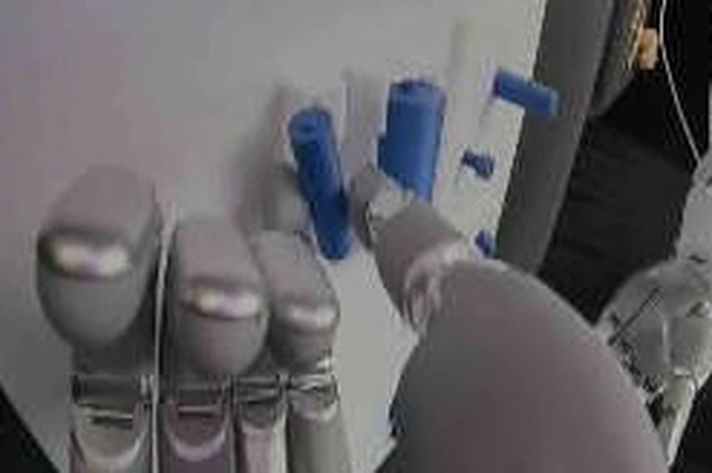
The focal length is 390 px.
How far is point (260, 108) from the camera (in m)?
0.126
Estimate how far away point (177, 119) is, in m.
0.106
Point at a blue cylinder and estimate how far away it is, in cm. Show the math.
Pixel: (407, 151)
Opposite edges: (383, 133), (440, 143)
Span in pixels = sqrt((440 - 383)**2 + (143 - 133)**2) = 58 px
Real span ~ 2.4 cm
Distance from the camera = focal length * real span / span in pixels = 390 * 2.4 / 58 = 16.1 cm
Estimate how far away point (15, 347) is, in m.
0.089
